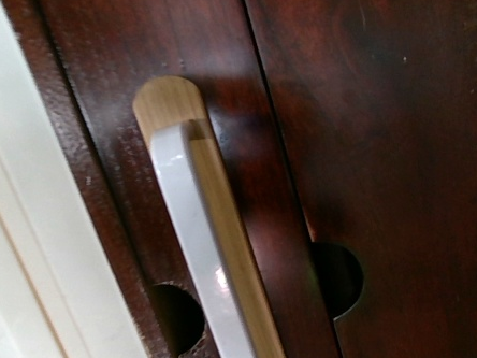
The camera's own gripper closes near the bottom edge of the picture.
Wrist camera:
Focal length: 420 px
If I want the fingers aimed exactly at the white bar handle, how do I shift them without going forward? Use a full sentence. Answer: Getting the TCP in line with the white bar handle takes 1.4 centimetres to the left and 2.2 centimetres up.
Determine the axial distance between the fingertips and the white bar handle. Use a full sentence. Answer: The white bar handle lies ahead of the gripper tips, along the gripper axis, by 1.0 centimetres.
